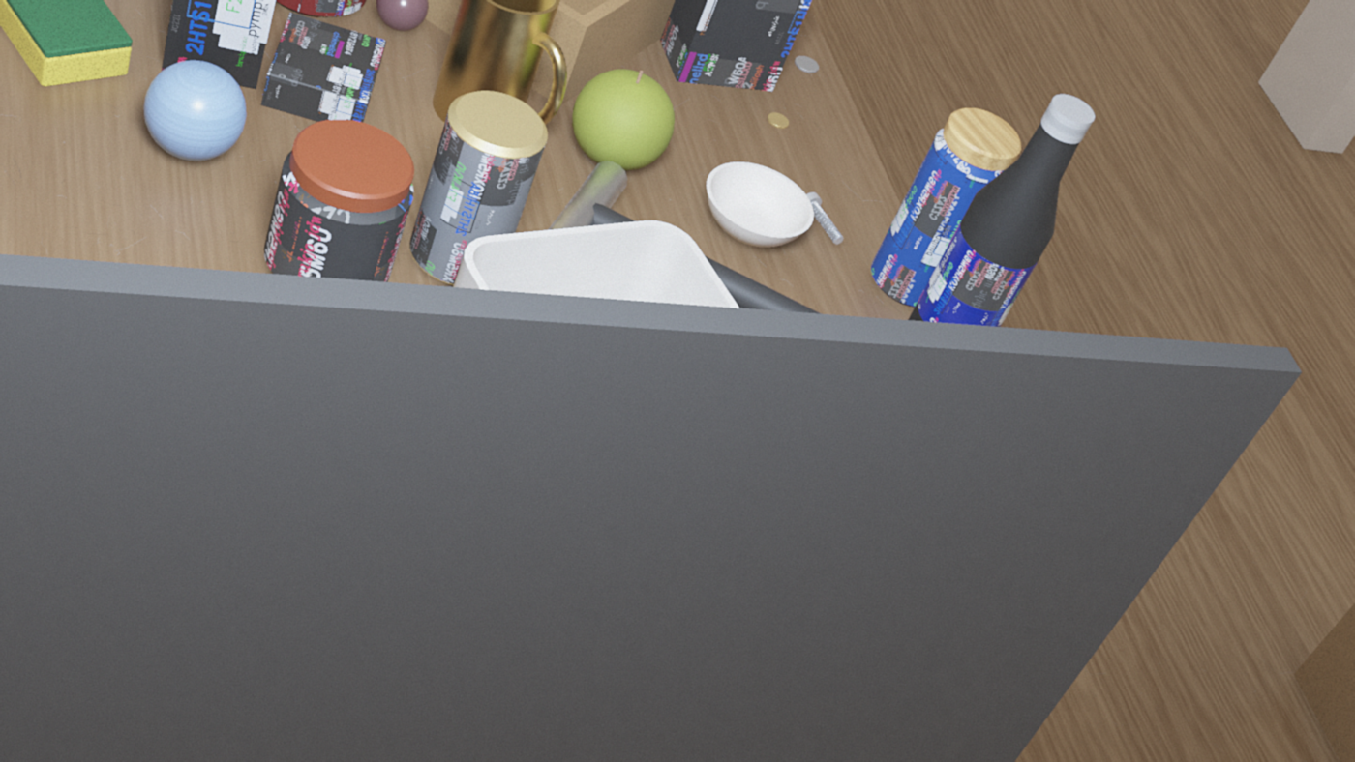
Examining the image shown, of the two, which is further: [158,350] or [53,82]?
[53,82]

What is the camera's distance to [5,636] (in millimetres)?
1041

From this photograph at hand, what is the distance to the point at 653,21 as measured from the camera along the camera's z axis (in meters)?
1.590

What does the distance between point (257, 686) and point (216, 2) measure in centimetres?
50.1

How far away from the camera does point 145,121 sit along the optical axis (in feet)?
4.313

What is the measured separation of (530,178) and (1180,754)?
5.183 ft

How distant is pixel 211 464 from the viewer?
0.981 meters

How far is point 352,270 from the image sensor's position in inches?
49.53

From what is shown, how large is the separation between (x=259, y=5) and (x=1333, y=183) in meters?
2.818

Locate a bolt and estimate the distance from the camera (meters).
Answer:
[824,218], 1.503 meters

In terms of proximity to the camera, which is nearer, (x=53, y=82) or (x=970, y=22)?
(x=53, y=82)

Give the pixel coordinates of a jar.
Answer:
(341, 203)

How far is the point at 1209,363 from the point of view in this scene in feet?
3.658

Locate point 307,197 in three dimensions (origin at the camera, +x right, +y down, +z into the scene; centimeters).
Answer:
(-23.0, -11.4, 122.8)

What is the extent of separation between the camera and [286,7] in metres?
1.491

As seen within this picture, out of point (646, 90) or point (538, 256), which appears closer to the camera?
point (538, 256)

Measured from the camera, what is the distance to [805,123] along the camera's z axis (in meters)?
1.608

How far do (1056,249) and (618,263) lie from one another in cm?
205.6

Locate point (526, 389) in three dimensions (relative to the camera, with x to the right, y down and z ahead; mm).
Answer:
(-76, 4, 995)
